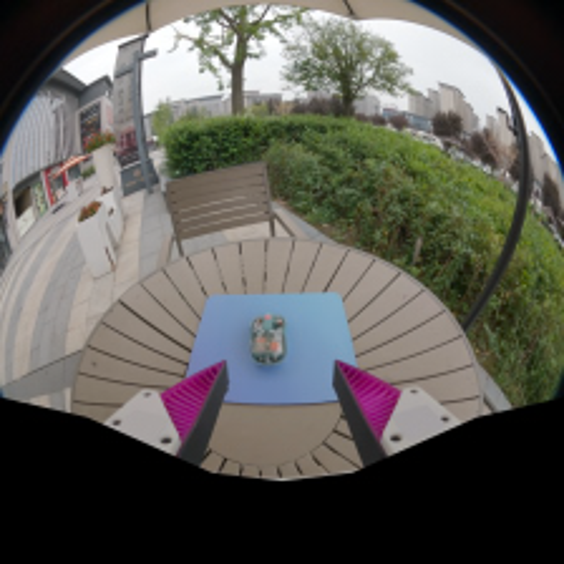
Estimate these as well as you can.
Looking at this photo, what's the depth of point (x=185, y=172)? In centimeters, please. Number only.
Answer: 275.7
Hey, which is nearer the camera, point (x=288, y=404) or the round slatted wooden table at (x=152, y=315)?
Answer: point (x=288, y=404)
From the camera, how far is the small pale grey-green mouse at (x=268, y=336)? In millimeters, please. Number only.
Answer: 322
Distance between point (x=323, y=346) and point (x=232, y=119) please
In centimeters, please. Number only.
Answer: 352.1
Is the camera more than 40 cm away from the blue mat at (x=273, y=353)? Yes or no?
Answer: No
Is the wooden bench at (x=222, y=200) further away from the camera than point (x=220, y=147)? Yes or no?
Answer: No
